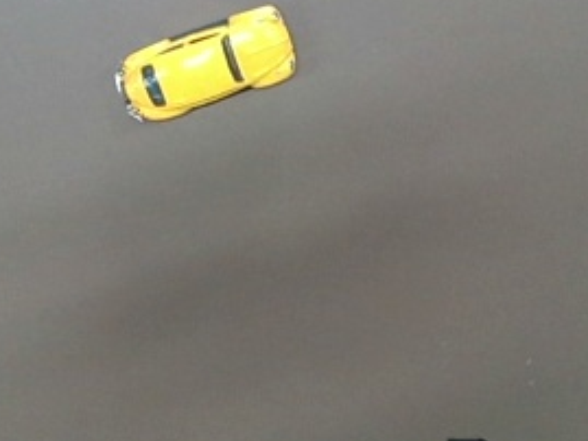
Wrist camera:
In this picture, how far from the camera is the yellow beetle car located at (206, 60)?
49.4cm.
At what distance from the camera does the spot at pixel (256, 265) appear?
56.2cm.
How far is it from the spot at pixel (436, 230) over to the yellow beetle car located at (206, 60)?
19.0cm.
Could you estimate how far the spot at pixel (86, 276) is from the camera?
55.5cm.
Work out how far the spot at pixel (471, 284) is from the camera's viewpoint.
57.7cm.
I'd like the distance from the camera to the spot at pixel (488, 162).
55.4cm.
So how far is the spot at pixel (488, 162) from the spot at pixel (149, 367)?
26.2cm.
How far would I have to move to get from the spot at pixel (86, 276) to the spot at pixel (256, 265) in a straight line?
11.2cm.
